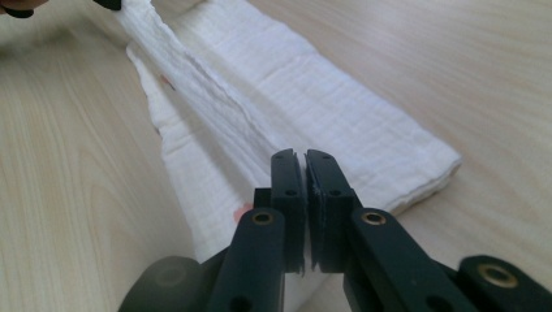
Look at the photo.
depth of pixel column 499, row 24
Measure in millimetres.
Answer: 207
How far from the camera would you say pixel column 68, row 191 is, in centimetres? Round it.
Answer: 19
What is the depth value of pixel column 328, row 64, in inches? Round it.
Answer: 8
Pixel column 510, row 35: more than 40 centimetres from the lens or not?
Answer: No.
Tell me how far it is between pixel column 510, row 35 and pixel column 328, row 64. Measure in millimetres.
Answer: 129
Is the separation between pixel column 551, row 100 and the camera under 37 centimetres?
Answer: Yes.
